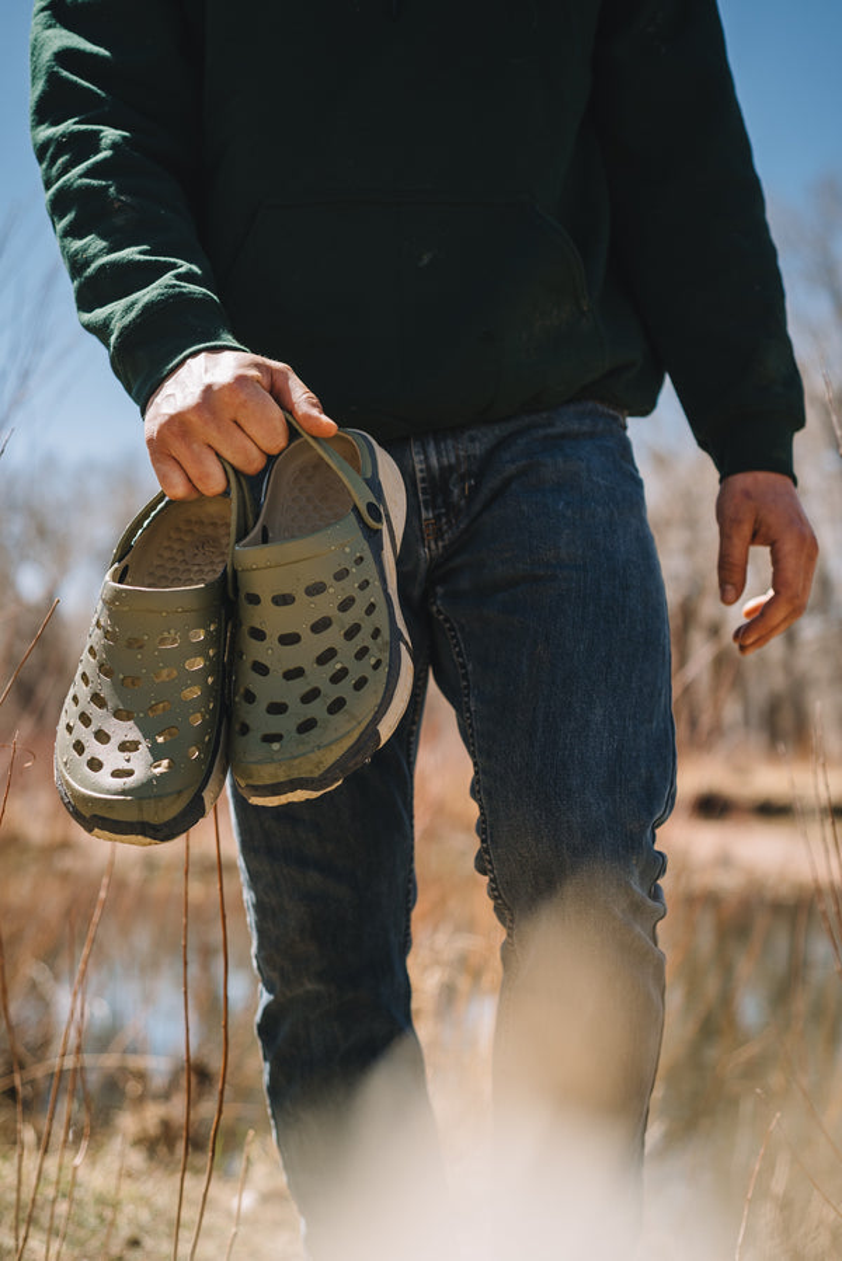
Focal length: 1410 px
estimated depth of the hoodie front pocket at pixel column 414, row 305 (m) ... 1.212
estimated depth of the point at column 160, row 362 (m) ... 1.084
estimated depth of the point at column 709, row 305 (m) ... 1.332
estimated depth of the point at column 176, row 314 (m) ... 1.091
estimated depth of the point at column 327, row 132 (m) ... 1.222
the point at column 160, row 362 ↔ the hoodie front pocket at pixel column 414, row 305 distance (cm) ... 24.5
